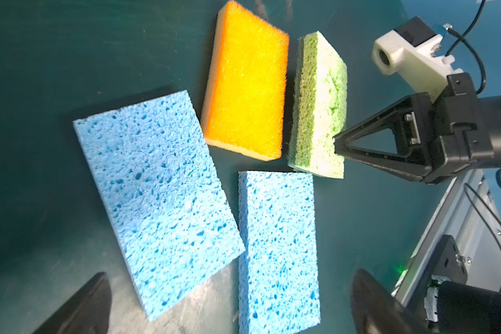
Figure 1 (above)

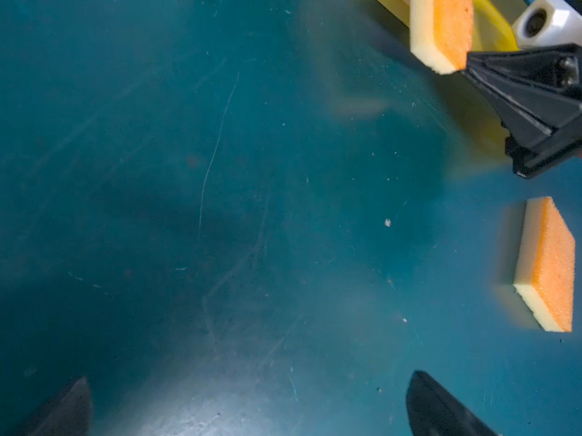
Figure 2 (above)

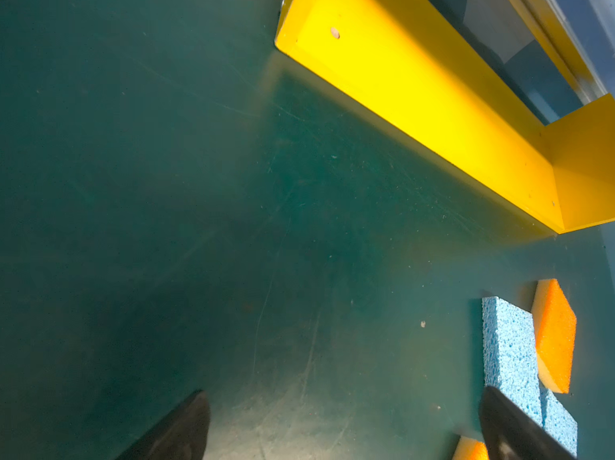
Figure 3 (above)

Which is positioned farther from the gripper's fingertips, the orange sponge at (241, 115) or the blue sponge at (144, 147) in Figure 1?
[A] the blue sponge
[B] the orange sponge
[B] the orange sponge
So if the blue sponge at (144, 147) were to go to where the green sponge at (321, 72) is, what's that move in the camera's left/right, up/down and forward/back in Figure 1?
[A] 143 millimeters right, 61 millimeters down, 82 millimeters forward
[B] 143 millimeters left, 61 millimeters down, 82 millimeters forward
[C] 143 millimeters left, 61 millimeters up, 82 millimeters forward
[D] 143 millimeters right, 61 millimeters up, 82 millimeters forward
[D] 143 millimeters right, 61 millimeters up, 82 millimeters forward
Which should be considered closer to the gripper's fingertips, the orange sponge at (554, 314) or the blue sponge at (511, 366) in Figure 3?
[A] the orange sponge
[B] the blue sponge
[B] the blue sponge
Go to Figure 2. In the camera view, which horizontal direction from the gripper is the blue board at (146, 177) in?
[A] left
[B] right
[A] left
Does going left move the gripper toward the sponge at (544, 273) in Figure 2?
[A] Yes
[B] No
[B] No
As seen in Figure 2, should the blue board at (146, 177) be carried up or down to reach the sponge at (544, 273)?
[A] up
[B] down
[B] down
